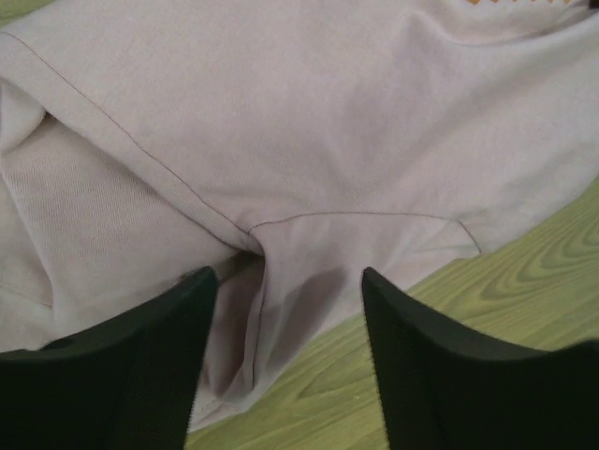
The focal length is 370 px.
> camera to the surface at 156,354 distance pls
The distance between the lens and the surface at 156,354 is 3.6 inches.
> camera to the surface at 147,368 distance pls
The distance between the lens and the surface at 147,368 is 3.4 inches.
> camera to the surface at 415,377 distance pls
The distance between the lens and the surface at 415,377 is 3.2 inches.
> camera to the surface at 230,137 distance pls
The distance between the lens and the surface at 230,137 is 5.8 inches.
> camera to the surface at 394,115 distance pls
The distance between the lens and the surface at 394,115 is 6.3 inches.
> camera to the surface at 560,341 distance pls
The distance between the lens and the surface at 560,341 is 9.9 inches.
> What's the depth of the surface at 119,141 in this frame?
The scene depth at the surface at 119,141 is 5.4 inches.
